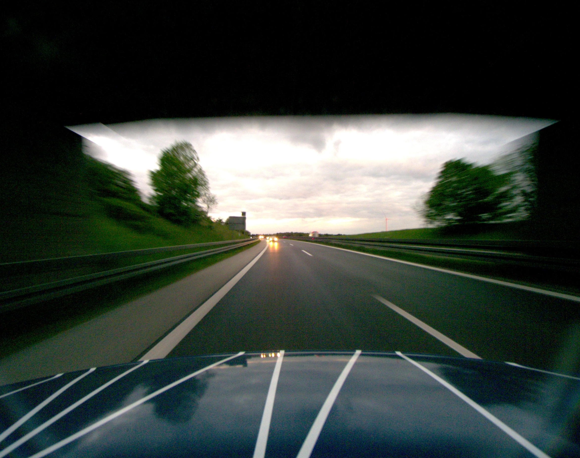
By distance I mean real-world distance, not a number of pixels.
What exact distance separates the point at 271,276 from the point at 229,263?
553 centimetres

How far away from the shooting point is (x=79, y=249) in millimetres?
7609

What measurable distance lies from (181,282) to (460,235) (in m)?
36.0

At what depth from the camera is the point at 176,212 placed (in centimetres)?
2828

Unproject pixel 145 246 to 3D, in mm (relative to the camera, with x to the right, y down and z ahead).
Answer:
(-9194, 1109, 13978)

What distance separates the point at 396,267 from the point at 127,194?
2441 centimetres

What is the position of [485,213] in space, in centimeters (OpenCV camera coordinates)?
(2590, -194, 3112)

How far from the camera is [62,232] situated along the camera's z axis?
6987 mm

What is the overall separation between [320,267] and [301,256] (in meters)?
5.88

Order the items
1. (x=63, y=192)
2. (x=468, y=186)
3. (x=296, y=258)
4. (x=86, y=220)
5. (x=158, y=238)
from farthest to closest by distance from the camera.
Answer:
(x=468, y=186) → (x=158, y=238) → (x=296, y=258) → (x=86, y=220) → (x=63, y=192)

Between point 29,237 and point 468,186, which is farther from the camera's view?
point 468,186

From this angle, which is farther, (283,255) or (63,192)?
(283,255)

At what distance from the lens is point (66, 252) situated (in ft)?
23.3

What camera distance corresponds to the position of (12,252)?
18.5 feet

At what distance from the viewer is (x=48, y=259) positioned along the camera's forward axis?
6.54 meters

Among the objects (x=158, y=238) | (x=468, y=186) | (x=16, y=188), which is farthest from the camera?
(x=468, y=186)

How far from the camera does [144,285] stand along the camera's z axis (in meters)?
7.25

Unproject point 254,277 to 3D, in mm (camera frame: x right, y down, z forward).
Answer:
(-1444, 1980, 8958)

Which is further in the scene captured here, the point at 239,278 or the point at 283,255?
the point at 283,255

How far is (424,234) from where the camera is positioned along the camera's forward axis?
40106mm

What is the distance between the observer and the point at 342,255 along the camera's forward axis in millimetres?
16334

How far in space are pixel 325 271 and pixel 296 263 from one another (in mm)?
3049

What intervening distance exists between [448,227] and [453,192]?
20.2ft
